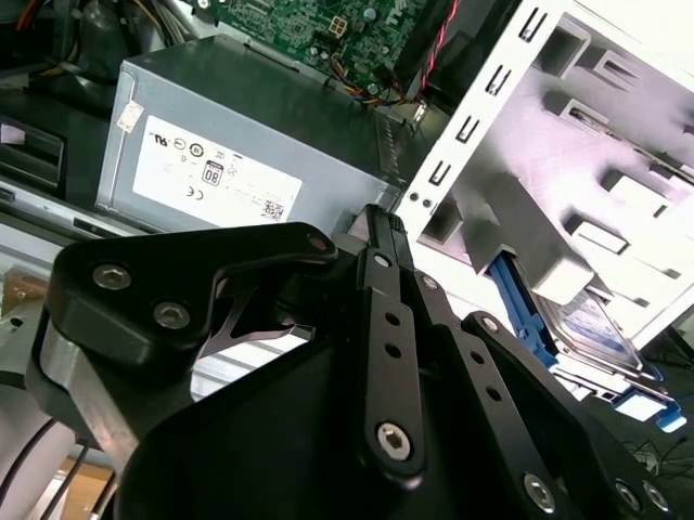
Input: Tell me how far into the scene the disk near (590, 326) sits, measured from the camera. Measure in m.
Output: Approximately 0.318 metres.
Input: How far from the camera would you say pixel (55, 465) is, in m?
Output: It's about 0.412 metres away.
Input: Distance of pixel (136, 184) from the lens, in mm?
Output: Approximately 215 millimetres.
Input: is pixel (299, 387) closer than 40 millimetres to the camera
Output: nope
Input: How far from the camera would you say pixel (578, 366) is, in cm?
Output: It's roughly 27.5 centimetres from the lens.
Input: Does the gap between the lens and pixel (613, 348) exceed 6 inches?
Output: yep
